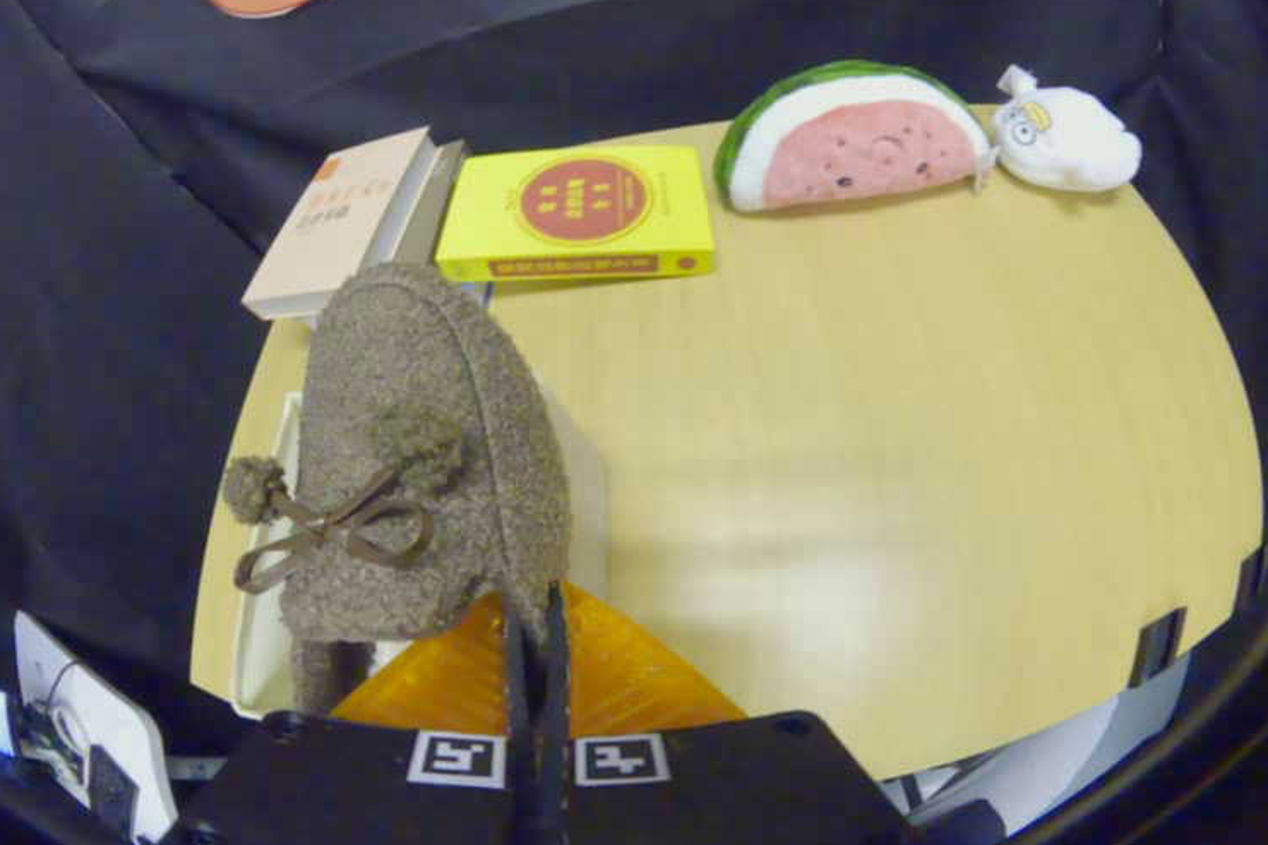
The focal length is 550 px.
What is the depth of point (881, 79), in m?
0.416
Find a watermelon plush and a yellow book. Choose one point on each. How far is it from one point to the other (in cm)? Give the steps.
Watermelon plush: at (859, 132), depth ≈ 43.2 cm
Yellow book: at (562, 213), depth ≈ 53.5 cm
Offset across the image ≈ 29.4 cm
Depth offset = 53.5 - 43.2 = 10.3 cm
Distance = √(offset across the image² + depth offset²) = √(29.4² + 10.3²) = 31.2 cm
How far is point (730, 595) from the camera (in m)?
0.342
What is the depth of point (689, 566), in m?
0.365
